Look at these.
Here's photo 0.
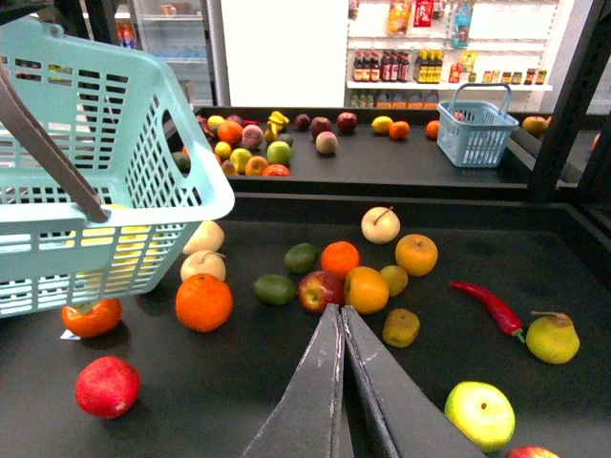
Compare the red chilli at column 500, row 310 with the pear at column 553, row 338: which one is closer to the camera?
the pear
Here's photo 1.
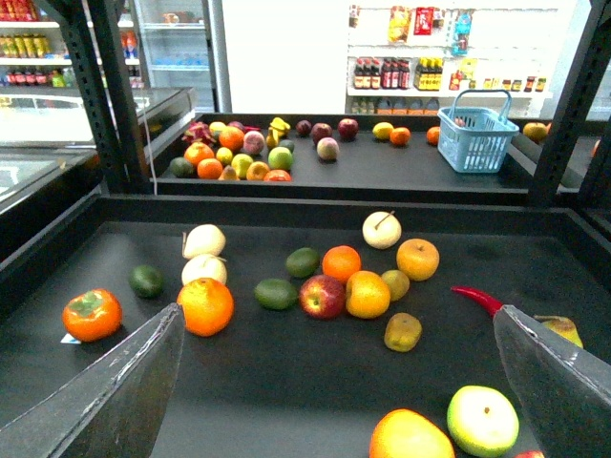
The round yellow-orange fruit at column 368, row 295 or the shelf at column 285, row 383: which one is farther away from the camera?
the round yellow-orange fruit
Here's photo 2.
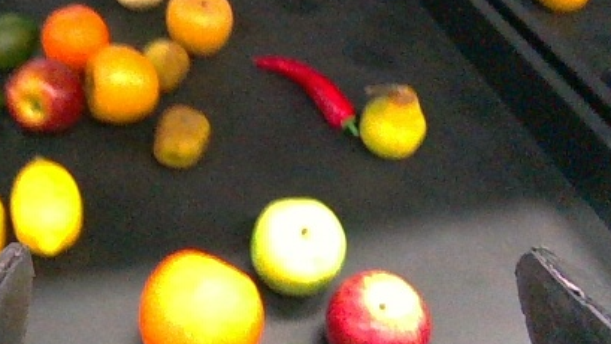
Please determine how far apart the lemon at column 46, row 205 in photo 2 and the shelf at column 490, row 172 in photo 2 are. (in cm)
roughly 49.7 centimetres
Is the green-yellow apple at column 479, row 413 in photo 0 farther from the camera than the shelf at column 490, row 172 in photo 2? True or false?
false
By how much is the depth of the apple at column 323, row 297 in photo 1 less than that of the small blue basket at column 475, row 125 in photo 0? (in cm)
64.7 centimetres
